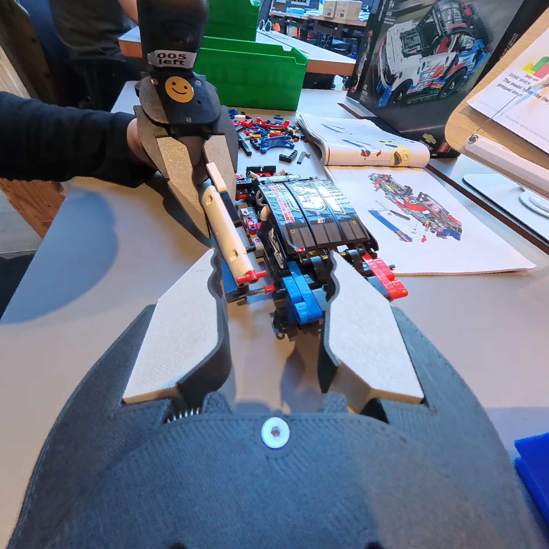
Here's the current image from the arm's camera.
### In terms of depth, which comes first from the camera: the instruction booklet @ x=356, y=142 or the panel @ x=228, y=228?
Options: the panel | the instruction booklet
the panel

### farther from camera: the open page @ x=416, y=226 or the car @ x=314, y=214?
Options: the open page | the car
the open page

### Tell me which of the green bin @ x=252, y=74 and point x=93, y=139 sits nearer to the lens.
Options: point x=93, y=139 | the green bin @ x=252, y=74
point x=93, y=139

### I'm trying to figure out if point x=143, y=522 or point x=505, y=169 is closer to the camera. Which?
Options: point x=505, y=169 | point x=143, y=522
point x=143, y=522

